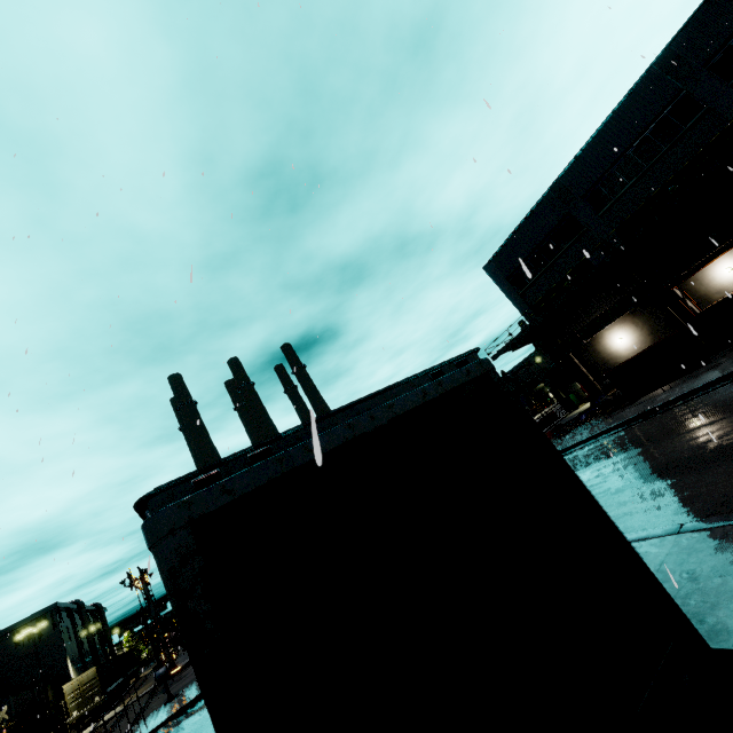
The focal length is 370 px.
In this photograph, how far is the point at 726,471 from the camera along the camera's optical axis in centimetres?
761

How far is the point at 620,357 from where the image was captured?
26.8 m

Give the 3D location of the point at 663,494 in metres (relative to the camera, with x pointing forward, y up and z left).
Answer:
(8.36, -2.91, -6.78)

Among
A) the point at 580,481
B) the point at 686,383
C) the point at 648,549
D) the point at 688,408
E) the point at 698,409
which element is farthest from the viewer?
the point at 686,383

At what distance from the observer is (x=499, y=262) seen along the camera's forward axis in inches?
1262

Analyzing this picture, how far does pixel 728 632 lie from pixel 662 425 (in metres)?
12.3

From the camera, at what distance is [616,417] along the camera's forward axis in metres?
19.2

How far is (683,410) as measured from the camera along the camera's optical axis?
13.9 m

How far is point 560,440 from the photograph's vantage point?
2464cm

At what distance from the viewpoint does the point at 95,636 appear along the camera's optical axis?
245 ft

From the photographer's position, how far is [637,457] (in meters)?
12.0

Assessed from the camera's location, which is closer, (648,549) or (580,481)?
(580,481)

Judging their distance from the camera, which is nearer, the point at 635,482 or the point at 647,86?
the point at 635,482

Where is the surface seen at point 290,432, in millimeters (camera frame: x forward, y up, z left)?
(2170, -390, 451)

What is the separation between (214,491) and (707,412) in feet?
51.2

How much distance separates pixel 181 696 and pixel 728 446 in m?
26.1

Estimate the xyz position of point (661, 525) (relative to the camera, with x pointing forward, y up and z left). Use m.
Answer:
(7.18, -3.11, -5.77)

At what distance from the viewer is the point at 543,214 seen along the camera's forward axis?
28.1m

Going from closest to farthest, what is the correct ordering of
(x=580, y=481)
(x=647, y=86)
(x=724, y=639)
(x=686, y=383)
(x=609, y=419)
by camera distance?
(x=580, y=481), (x=724, y=639), (x=686, y=383), (x=609, y=419), (x=647, y=86)

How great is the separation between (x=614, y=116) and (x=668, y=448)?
22.9m

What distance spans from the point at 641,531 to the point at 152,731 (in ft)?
70.7

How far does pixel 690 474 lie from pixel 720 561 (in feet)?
15.1

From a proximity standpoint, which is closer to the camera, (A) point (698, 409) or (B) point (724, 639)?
(B) point (724, 639)
